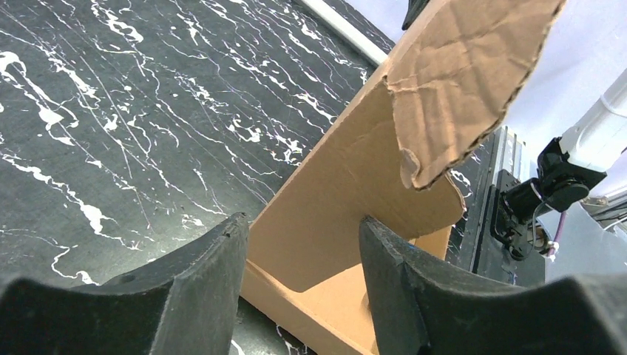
nearer to lens (the spot at pixel x=160, y=110 / the spot at pixel x=480, y=55) = The spot at pixel x=480, y=55.
farther from lens, the spot at pixel x=258, y=91 or the spot at pixel x=354, y=34 = The spot at pixel x=354, y=34.
the spot at pixel x=115, y=21 depth from viewpoint = 389 mm.
the spot at pixel x=40, y=98 observed depth = 294 mm.
